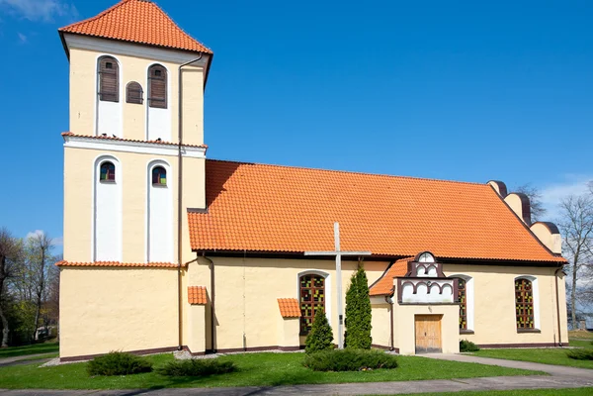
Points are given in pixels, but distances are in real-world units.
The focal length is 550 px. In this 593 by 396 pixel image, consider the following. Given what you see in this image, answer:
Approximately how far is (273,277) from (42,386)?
9.91 m

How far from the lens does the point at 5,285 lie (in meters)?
48.4

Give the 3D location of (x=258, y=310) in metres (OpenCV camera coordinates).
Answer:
(-1.52, 4.48, 22.06)

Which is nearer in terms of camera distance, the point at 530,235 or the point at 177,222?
the point at 177,222

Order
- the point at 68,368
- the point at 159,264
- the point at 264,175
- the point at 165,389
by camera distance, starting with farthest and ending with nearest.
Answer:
the point at 264,175 > the point at 159,264 > the point at 68,368 > the point at 165,389

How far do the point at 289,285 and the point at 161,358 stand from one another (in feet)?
19.2

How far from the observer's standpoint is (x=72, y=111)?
21.7 meters

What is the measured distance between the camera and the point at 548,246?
27.3 meters

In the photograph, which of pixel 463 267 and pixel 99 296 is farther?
pixel 463 267

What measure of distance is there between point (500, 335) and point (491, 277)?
2.62 metres

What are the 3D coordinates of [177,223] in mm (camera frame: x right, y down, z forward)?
(-4885, 1034, 22656)

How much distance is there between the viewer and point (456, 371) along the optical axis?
16.2 m

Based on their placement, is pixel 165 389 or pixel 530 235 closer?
pixel 165 389

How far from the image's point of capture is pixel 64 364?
64.2 feet

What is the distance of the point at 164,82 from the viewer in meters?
23.3

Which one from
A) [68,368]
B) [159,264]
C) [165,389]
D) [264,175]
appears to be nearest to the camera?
[165,389]

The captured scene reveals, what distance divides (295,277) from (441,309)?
6001mm

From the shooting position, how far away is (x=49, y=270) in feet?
189

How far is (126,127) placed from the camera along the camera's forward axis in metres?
22.4

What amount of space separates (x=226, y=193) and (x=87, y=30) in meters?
8.73

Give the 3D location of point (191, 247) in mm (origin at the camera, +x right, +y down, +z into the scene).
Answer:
(-4023, 1870, 21109)

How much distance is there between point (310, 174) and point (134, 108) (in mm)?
9285

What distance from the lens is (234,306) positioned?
71.4 ft
